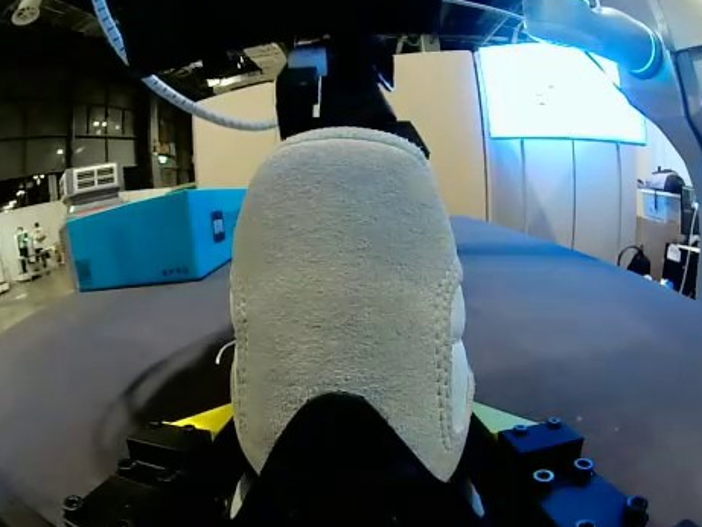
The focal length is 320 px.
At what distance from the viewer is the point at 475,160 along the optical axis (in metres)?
2.077

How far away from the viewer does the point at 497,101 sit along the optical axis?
1.774 meters

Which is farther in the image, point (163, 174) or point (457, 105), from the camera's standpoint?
point (163, 174)

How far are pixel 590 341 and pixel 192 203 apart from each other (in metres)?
0.520

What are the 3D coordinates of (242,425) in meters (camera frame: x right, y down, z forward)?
(-0.033, 0.048, 0.084)

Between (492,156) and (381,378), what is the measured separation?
2342 millimetres

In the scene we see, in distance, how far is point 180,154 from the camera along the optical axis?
5831 millimetres

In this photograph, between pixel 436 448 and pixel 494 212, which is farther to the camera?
pixel 494 212

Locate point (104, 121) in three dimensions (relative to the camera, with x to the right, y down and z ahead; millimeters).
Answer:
(-4593, -2747, 4263)

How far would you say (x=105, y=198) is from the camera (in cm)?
246.6

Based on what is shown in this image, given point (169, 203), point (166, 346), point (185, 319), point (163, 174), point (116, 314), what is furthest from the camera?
point (163, 174)

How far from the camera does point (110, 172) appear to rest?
2.464m

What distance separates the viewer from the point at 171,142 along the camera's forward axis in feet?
18.668

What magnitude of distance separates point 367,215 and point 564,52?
2199 mm

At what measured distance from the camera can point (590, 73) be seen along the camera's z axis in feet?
4.133

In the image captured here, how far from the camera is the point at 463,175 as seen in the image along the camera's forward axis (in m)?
2.126

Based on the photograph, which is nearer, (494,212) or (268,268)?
(268,268)

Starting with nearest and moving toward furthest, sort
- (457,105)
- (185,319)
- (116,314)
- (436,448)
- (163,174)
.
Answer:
(436,448) → (185,319) → (116,314) → (457,105) → (163,174)

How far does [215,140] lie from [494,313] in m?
2.819

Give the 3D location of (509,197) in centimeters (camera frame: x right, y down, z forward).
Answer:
(113.9, -49.3, 210.1)

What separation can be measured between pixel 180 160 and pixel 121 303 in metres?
6.737

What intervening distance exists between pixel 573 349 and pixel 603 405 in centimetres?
6.8

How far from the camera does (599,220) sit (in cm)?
201.7
